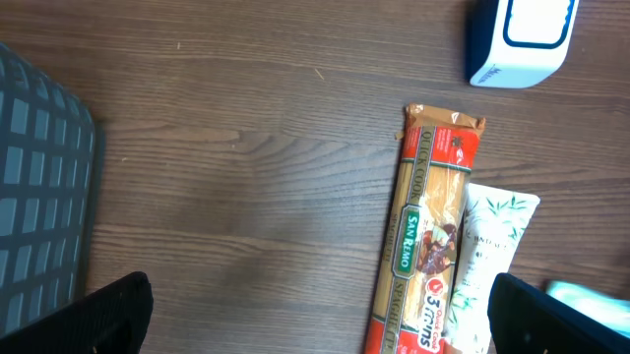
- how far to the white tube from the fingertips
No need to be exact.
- 34 cm in a straight line.
